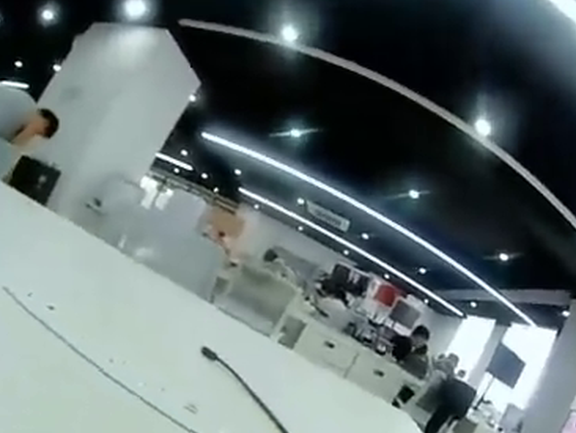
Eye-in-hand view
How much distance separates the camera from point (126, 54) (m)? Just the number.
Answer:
2.551
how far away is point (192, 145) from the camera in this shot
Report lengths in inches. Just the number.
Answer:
207.8
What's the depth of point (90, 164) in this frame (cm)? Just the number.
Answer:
249.7
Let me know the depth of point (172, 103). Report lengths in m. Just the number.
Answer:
3.280
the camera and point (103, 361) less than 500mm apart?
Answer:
yes
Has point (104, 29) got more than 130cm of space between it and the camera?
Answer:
yes
